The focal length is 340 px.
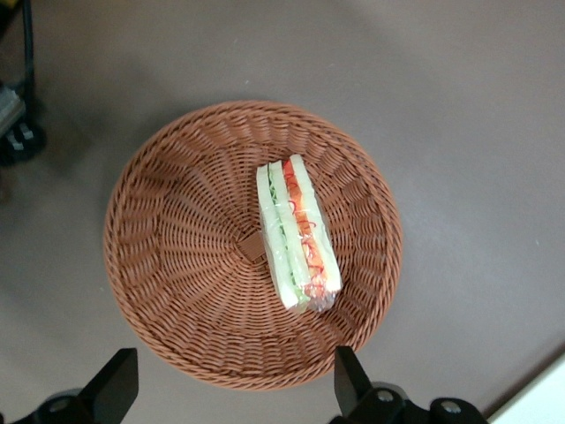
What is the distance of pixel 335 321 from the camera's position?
0.374m

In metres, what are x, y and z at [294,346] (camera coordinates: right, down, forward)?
(0.010, 0.144, 0.379)

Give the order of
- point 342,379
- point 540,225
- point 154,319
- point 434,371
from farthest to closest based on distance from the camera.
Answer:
point 434,371 → point 540,225 → point 154,319 → point 342,379

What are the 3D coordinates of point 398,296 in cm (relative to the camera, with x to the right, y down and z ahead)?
(13.2, 9.3, 39.8)

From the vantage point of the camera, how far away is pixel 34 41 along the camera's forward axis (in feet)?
1.171

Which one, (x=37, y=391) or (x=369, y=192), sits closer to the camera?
(x=369, y=192)

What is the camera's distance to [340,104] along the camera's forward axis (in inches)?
14.35

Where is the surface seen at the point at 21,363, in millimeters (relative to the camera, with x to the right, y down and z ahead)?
(-320, 179, 415)

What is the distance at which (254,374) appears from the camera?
0.361 meters

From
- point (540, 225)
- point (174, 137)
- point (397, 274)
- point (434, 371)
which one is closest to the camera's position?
point (174, 137)

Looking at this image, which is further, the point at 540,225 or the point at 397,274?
the point at 540,225

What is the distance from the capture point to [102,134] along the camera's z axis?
14.61 inches

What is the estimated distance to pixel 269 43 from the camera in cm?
35.6

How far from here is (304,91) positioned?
363mm

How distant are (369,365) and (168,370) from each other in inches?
9.62

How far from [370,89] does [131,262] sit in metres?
0.307

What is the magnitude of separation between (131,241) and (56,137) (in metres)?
0.148

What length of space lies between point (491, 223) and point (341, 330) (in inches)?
8.19

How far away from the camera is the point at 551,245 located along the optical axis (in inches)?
15.23

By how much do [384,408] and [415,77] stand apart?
348mm

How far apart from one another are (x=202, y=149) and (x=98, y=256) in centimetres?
17.9

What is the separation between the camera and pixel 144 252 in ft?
1.187

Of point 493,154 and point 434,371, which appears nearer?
point 493,154
